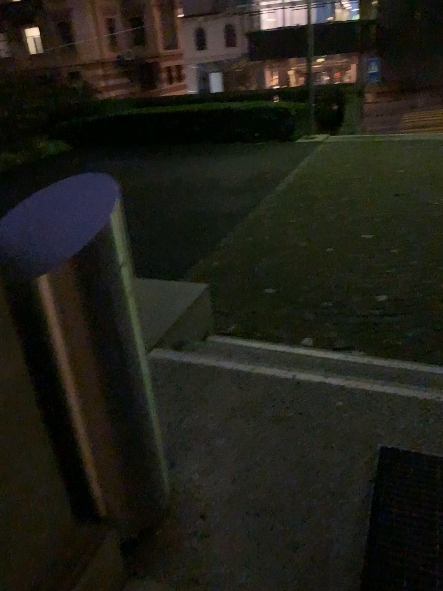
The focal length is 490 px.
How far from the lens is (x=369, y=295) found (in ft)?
12.2

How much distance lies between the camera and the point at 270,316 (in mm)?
3531

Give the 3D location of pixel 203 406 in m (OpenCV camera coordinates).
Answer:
(-0.07, 0.49, 2.06)

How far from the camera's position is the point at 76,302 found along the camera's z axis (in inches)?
44.1

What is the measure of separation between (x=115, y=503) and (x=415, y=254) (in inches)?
147

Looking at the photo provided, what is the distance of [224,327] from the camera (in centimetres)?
337

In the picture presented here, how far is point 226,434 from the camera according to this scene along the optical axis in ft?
6.20

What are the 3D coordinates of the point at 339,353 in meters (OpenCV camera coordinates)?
(0.67, 0.36, 2.76)

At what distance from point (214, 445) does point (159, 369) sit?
2.01 ft

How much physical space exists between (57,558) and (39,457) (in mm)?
276

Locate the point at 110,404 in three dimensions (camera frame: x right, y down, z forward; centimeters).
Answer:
(-28, 30, 126)

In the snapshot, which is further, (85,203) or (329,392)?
(329,392)

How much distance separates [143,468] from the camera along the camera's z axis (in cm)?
144

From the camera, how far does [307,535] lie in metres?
1.46

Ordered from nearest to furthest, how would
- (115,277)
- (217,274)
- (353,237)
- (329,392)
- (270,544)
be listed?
(115,277) → (270,544) → (329,392) → (217,274) → (353,237)

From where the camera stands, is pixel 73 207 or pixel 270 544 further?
pixel 270 544

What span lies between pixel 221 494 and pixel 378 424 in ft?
2.16

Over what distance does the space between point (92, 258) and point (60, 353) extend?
23cm

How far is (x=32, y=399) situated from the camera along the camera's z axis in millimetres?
1087

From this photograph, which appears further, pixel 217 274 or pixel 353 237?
pixel 353 237

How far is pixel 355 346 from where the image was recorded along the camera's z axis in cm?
305

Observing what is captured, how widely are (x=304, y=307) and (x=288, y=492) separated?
2.12m

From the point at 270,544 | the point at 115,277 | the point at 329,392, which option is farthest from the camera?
the point at 329,392
